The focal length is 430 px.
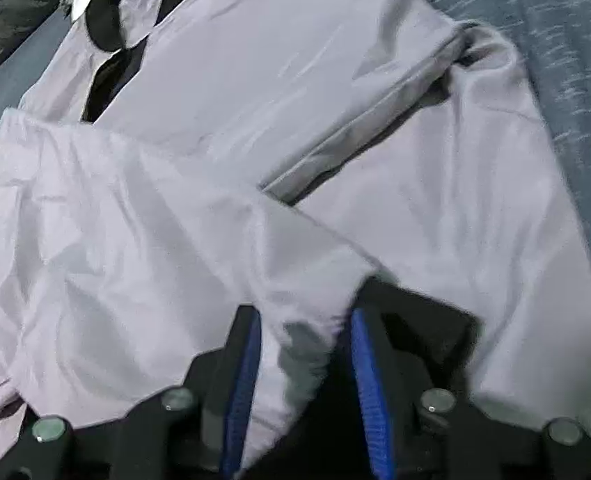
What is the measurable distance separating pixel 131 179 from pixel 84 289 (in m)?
0.060

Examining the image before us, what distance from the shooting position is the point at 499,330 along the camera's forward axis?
0.363ft

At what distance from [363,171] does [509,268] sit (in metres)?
0.070

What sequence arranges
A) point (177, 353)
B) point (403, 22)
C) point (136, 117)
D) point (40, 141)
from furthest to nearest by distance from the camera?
point (40, 141) > point (136, 117) > point (403, 22) > point (177, 353)

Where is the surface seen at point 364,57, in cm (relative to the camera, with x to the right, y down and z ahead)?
(2.9, -7.7, 16.8)

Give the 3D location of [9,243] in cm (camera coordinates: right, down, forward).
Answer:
(-19.9, 0.6, 24.9)

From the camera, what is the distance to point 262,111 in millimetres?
188

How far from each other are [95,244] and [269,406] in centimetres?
12.7

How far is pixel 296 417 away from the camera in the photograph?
0.121 m

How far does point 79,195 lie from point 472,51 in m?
0.221

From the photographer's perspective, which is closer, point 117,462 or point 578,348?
point 117,462

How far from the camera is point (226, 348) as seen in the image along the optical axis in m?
0.101

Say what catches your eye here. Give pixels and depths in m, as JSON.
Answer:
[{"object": "collar", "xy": [113, 12], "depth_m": 0.373}]

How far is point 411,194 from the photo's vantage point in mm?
148

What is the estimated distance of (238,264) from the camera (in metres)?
0.154

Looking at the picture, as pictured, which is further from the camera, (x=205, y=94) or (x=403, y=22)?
(x=205, y=94)

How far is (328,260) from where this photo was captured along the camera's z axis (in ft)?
0.463

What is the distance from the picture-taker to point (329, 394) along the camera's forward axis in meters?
0.121
